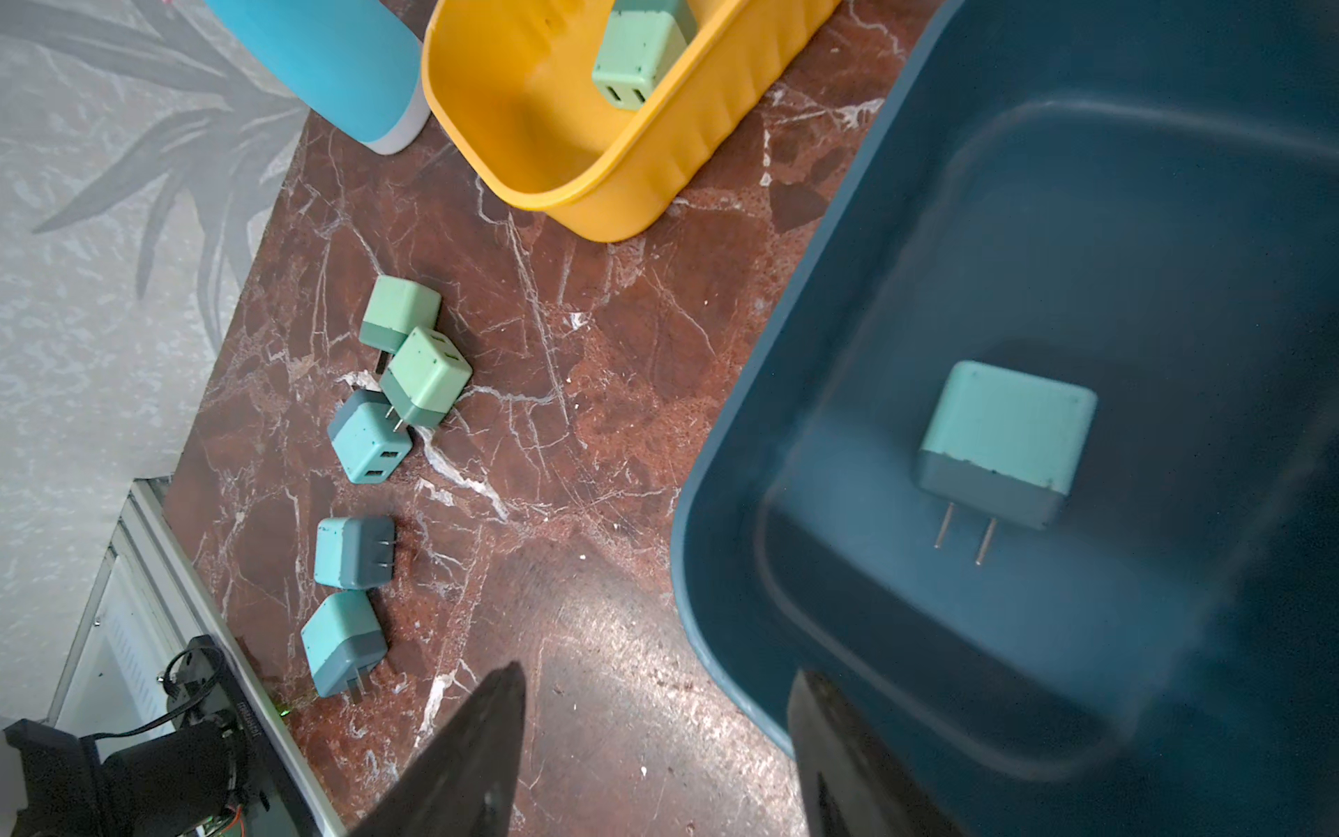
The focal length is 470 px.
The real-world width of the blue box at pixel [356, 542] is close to 5.1 cm.
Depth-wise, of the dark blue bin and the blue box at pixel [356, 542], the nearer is the dark blue bin.
